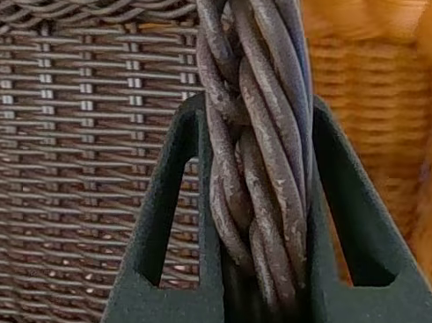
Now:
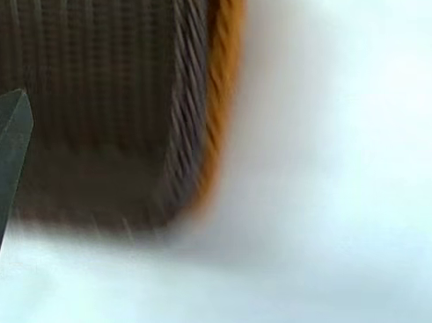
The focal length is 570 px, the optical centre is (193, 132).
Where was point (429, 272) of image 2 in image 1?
out of view
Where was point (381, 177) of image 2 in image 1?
out of view
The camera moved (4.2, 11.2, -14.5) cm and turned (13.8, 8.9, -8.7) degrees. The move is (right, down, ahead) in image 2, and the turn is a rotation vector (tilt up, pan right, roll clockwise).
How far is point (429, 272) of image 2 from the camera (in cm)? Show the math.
Same point in image 1: out of view, so can't triangulate
Estimated depth ≈ 36.6 cm
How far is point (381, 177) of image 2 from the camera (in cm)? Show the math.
Same point in image 1: out of view, so can't triangulate
Estimated depth ≈ 38.6 cm
